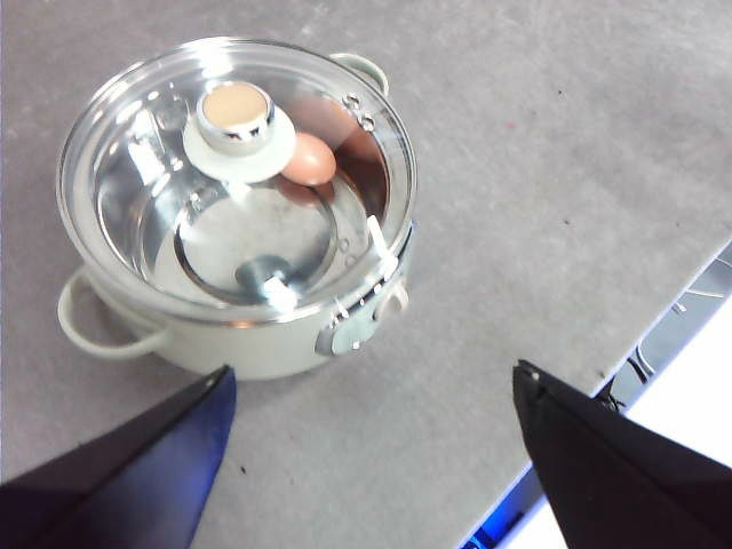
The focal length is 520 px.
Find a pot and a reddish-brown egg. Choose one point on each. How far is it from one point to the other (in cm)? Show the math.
Pot: pixel (246, 344), depth ≈ 33.6 cm
Reddish-brown egg: pixel (310, 158), depth ≈ 44.7 cm
Gap across the image ≈ 14.8 cm
Depth gap = 44.7 − 33.6 = 11.1 cm
Distance = √(gap across the image² + depth gap²) = √(14.8² + 11.1²) = 18.5 cm
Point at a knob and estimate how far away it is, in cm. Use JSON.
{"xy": [237, 114], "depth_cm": 31.1}
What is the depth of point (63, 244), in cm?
47.0
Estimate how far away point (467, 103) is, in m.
0.60
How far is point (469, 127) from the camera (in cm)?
58.2
